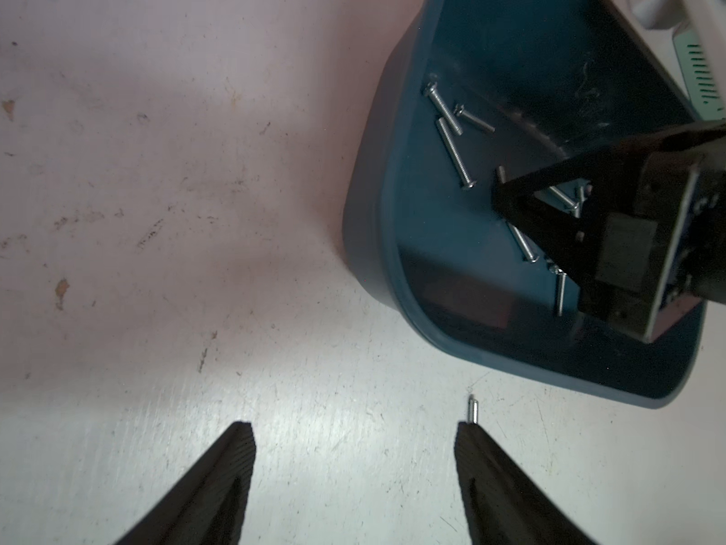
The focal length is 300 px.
Operator: the camera and pixel column 694, row 176 less than 20 centimetres apart? (Y/N)
Robot: Y.
Operator: does pixel column 651, row 497 sit closer to the lens than pixel column 404, row 403 does
(Y/N)
Robot: N.
Operator: Checking: how far is pixel column 303, row 95 from my camera right now? (Unit: cm) Digits only.
Robot: 14.7
Operator: Please determine how far apart pixel column 651, row 497 and pixel column 129, row 527 are. (Unit: cm) Digits only.
Robot: 45.3
Operator: Is pixel column 243, row 136 less than 10 centimetres from the camera? (Y/N)
Robot: N.
Operator: Pixel column 243, row 136 from pixel column 404, row 403, distance? (Unit: cm) Digits only.
Robot: 15.9
